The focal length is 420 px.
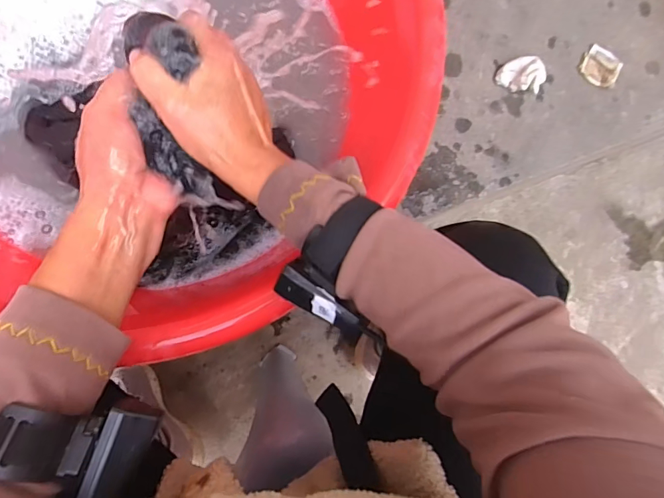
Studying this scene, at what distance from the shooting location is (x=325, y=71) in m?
0.530

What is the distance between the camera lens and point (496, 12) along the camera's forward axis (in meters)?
0.613

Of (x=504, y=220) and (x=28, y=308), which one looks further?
(x=504, y=220)

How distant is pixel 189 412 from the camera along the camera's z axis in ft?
2.387

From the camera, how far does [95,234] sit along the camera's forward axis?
0.275 m

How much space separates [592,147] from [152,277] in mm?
628

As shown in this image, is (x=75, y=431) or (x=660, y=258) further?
(x=660, y=258)

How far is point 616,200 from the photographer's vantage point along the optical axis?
883 mm

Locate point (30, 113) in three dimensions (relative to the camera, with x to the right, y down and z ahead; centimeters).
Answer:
(-32.5, -14.6, 45.4)

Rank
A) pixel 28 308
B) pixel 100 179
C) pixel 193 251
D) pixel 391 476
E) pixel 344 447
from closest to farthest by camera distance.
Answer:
pixel 28 308
pixel 100 179
pixel 391 476
pixel 344 447
pixel 193 251

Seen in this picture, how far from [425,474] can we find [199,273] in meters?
0.294

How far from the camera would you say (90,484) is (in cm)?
25.0

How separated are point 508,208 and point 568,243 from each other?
148 mm

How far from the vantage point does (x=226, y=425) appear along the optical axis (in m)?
0.742

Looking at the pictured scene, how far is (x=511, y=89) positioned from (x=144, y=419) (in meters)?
0.604

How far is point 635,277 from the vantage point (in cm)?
87.9

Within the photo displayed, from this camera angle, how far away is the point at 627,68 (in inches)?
25.00

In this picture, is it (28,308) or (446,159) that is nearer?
(28,308)

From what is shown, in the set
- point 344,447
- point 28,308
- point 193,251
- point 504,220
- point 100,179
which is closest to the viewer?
point 28,308

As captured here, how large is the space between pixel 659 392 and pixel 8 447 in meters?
1.079

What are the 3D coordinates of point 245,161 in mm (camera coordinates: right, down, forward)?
(-59, -59, 285)

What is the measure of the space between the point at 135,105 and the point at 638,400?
1.106ft

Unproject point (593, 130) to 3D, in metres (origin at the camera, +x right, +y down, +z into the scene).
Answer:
(0.388, -0.176, 0.625)
